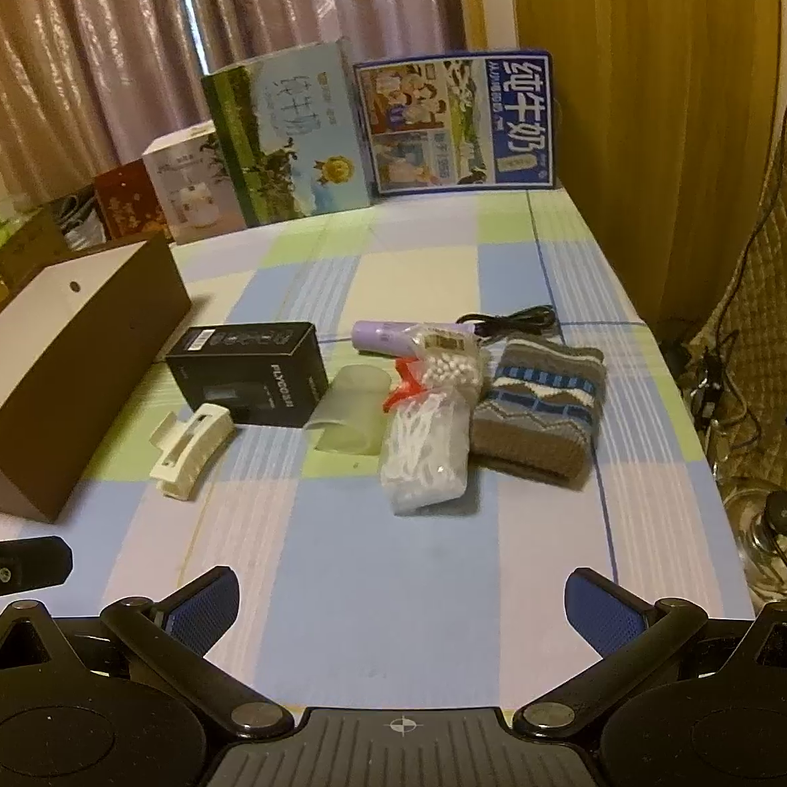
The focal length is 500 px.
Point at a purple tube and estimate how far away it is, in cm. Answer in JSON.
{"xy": [383, 338], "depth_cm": 44.3}
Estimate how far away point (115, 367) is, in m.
0.453
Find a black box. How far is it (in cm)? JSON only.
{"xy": [264, 371], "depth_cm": 36.8}
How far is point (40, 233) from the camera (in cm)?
109.6
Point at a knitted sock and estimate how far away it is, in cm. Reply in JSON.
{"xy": [538, 416], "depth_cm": 34.7}
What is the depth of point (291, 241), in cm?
65.2
